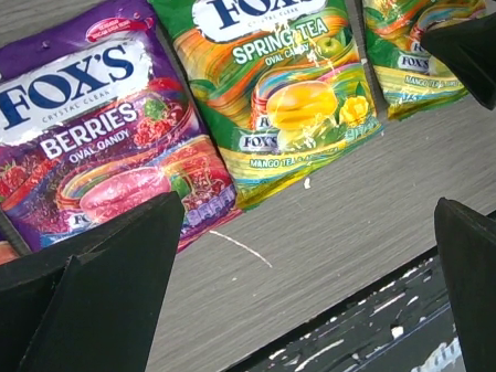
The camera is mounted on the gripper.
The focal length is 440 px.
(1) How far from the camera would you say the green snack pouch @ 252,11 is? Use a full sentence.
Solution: From the lens, the green snack pouch @ 252,11 is about 11.0 in away.
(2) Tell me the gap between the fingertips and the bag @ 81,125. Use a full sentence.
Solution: Measured from the fingertips, the bag @ 81,125 is 6.5 in away.
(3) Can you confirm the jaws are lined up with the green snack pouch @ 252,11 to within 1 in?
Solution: No
